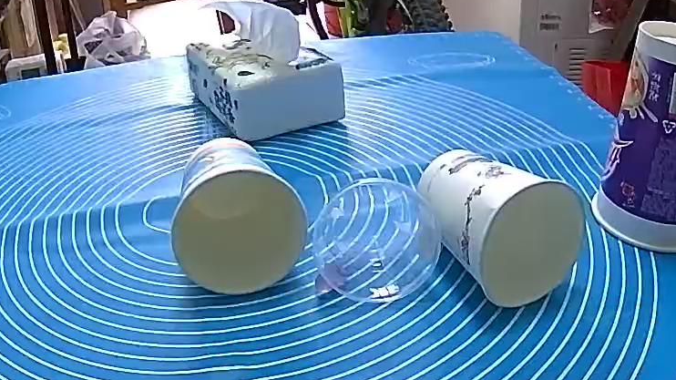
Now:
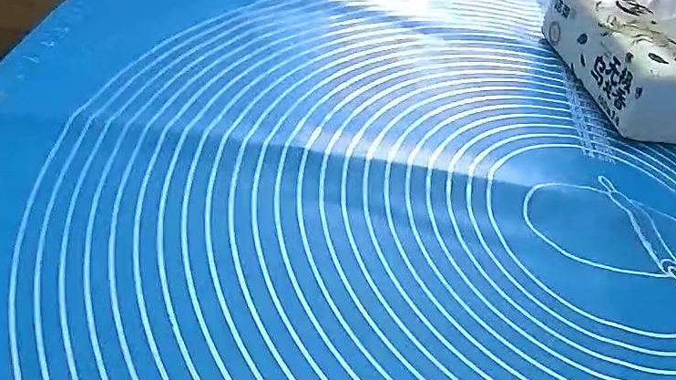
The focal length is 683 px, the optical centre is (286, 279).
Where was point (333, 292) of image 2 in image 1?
[3, 304]
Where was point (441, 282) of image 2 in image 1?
[74, 278]
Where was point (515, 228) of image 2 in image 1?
[134, 230]
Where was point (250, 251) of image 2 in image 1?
out of view
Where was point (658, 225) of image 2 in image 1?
hidden
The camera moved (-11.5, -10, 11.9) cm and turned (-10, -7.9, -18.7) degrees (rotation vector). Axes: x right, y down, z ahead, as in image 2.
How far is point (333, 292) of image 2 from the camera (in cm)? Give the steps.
Match in image 1: (3, 304)
Lens distortion: too large to triangulate
Depth ~ 26.0 cm
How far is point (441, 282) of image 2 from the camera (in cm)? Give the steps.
Match in image 1: (74, 278)
Lens distortion: too large to triangulate
Depth ~ 26.8 cm
